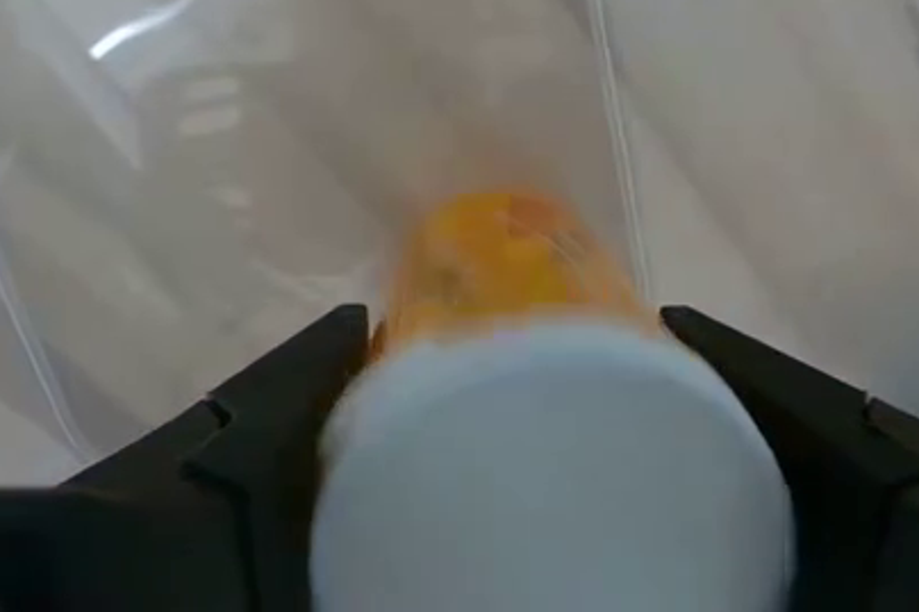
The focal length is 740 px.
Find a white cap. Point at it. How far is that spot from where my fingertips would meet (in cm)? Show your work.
Where the fingertips would meet: pixel (522, 334), depth: about 10.9 cm
White cap: pixel (556, 483), depth: about 7.2 cm
Forward = object depth - fingertip depth = 7.2 - 10.9 = -3.7 cm
Right of the fingertips: about 0.0 cm
Down from the fingertips: about 0.8 cm
Distance = sqrt(forward^2 + right^2 + down^2) = sqrt((-3.7)^2 + 0.0^2 + 0.8^2) = 3.8 cm
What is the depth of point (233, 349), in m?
0.152
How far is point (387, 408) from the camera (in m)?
0.071
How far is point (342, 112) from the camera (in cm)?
14.2
